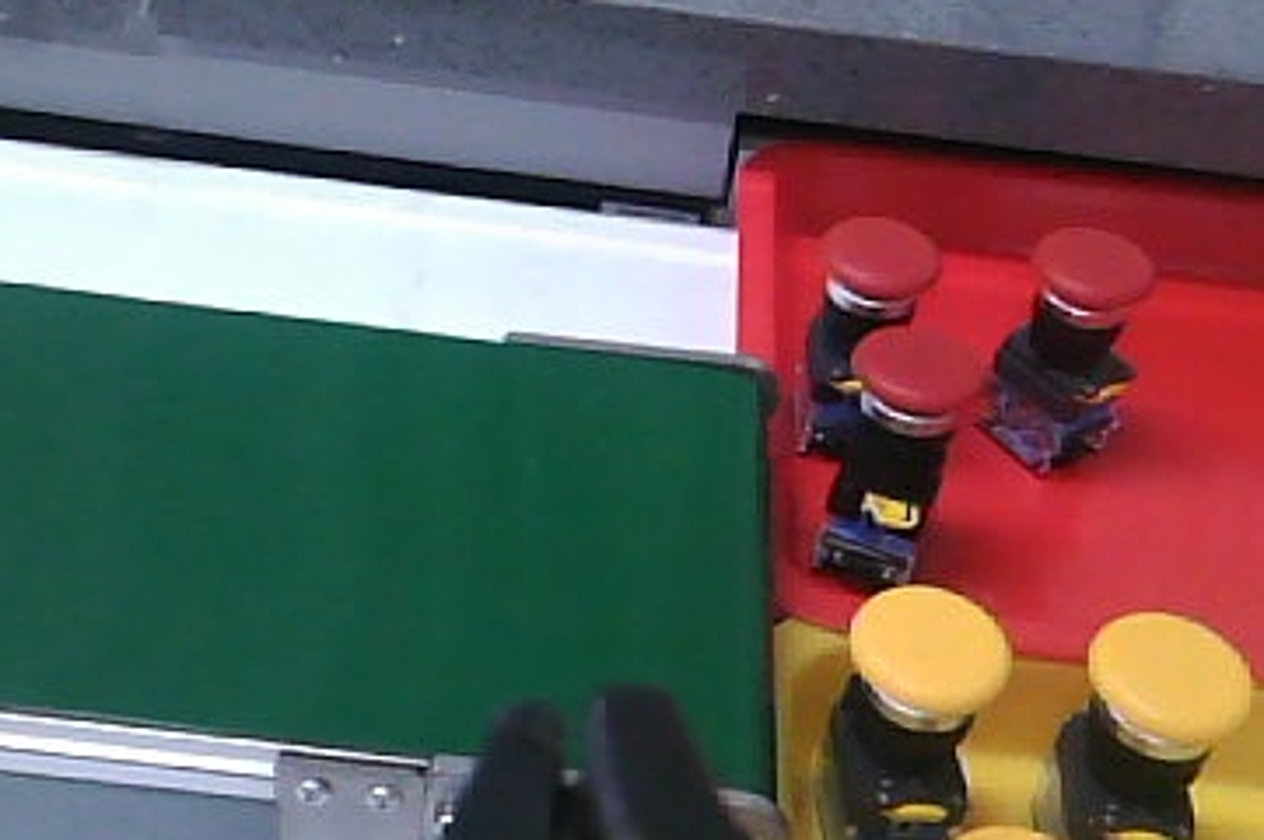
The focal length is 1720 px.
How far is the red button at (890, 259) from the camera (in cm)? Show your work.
True size: about 3.5 cm
Edges: (828, 259), (940, 259)
Apparent size = 940 - 828 = 112 px
Distance from the camera = focal length * true size / apparent size = 1720 * 3.5 / 112 = 53.8 cm
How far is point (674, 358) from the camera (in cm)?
49.4
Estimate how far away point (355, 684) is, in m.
0.40
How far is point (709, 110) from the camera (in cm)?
63.4
